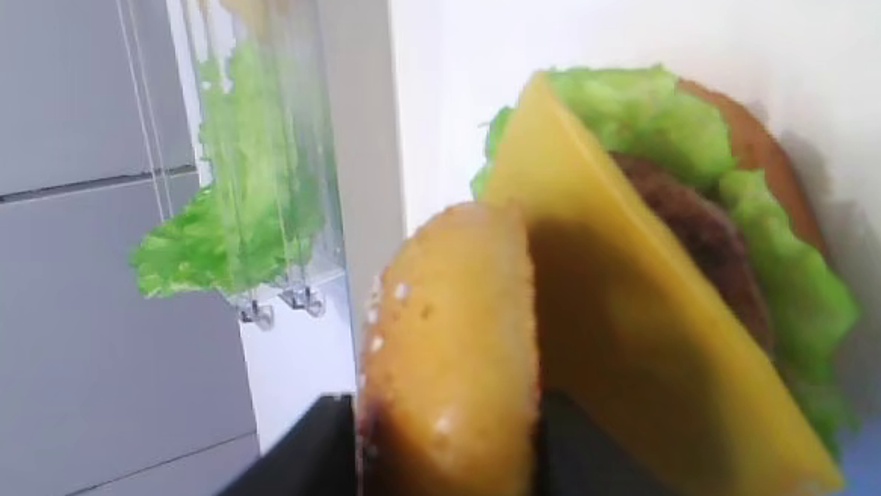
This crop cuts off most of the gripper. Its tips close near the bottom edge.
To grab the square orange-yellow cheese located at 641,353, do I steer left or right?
For the square orange-yellow cheese located at 641,353, it's right.

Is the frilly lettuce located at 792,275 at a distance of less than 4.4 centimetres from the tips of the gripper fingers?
no

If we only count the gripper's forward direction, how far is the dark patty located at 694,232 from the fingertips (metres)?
Still 0.028 metres.

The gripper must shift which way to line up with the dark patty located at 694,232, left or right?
Right for the dark patty located at 694,232.

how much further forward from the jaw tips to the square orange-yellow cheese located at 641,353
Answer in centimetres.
Still 2.3 centimetres.

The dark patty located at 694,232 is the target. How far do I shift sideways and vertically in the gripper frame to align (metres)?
The sideways and vertical offset from the gripper's axis to the dark patty located at 694,232 is 0.047 metres right and 0.033 metres up.

